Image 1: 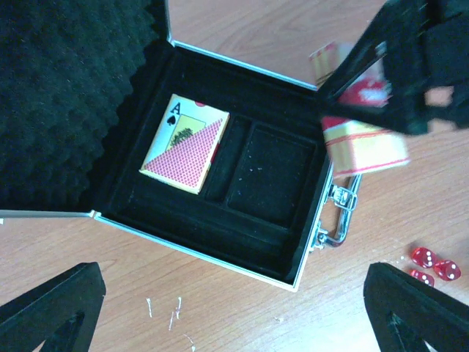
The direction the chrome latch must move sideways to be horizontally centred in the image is left.
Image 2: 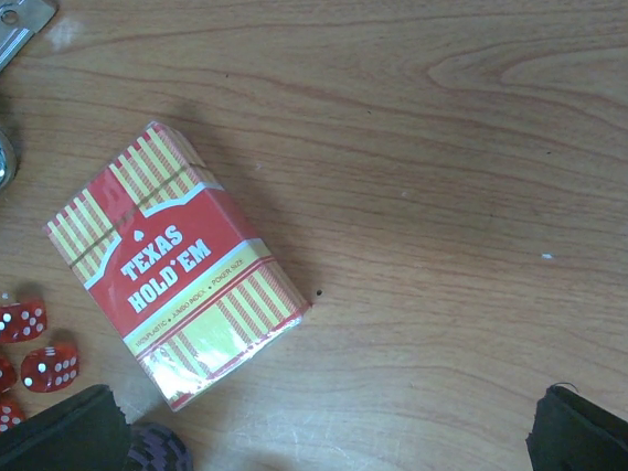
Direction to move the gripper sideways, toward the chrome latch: left.
